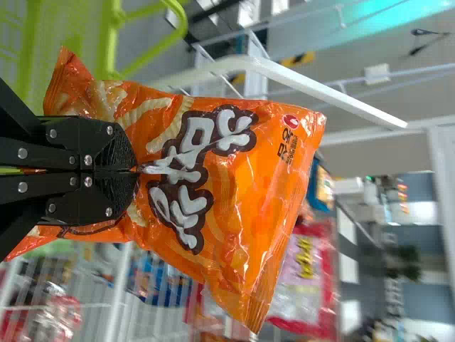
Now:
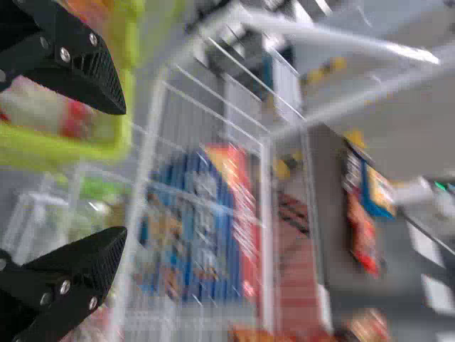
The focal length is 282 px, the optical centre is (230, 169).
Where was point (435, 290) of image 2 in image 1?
[347, 266]
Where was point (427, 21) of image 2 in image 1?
[393, 38]
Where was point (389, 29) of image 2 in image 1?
[360, 37]
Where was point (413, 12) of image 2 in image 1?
[383, 26]
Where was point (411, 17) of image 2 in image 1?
[381, 31]
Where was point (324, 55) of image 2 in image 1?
[297, 47]
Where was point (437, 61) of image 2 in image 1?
[405, 128]
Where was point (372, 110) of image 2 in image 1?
[332, 112]
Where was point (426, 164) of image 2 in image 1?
[365, 167]
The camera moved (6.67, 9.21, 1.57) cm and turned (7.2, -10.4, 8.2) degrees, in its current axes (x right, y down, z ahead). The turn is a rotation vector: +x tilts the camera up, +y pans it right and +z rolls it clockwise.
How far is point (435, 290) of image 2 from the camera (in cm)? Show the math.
In image 1: (347, 266)
Lens distortion: small
Corrected for the turn = (347, 266) rotated by (-7.2, 10.4, -8.2) degrees = (439, 296)
Disparity in y = 296 - 290 = 6 px, too small to triangulate
Depth: about 499.7 cm
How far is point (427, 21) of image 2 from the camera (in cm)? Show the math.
In image 1: (393, 38)
Lens distortion: small
Corrected for the turn = (393, 38) rotated by (-7.2, 10.4, -8.2) degrees = (437, 39)
Disparity in y = 39 - 21 = 18 px
Pixels from centre = 39 - 169 = -130 px
Depth = (focal length * move down - pixels from centre * move ahead) / disparity = (282 * 9.21 - (-130) * 1.57) / 18 = (2597.22 - (-204.1)) / 18 = 2801.32 / 18 = 155.6 cm
